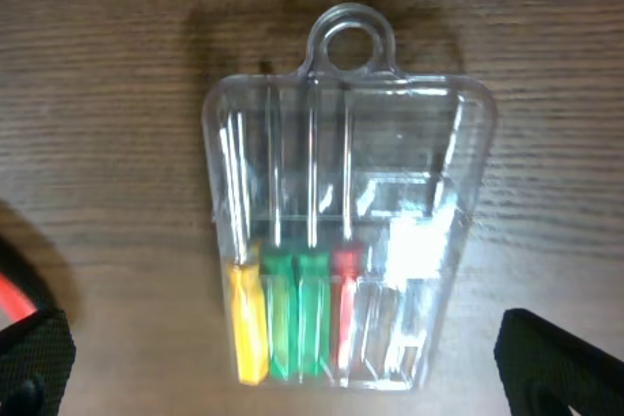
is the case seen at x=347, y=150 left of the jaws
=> Nope.
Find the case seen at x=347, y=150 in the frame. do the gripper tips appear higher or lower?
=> Lower.
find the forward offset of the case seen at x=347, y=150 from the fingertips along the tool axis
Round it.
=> 2 inches.
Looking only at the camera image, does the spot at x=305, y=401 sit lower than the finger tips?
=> Yep.
